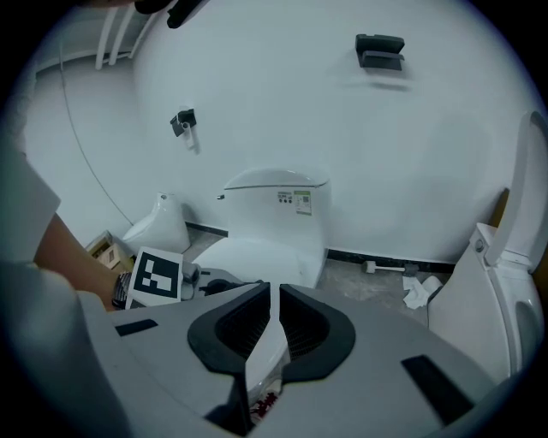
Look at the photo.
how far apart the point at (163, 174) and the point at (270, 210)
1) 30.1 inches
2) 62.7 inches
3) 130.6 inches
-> 2)
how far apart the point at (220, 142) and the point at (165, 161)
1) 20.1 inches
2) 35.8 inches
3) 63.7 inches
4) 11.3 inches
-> 2)
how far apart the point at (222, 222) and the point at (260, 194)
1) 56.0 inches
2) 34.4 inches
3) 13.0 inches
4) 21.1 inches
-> 2)
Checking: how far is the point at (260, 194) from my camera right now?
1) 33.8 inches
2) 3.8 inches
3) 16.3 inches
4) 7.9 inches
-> 3)
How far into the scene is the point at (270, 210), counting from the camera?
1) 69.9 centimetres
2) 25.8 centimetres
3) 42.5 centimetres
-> 3)
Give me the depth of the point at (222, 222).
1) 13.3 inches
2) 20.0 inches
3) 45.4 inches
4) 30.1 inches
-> 3)
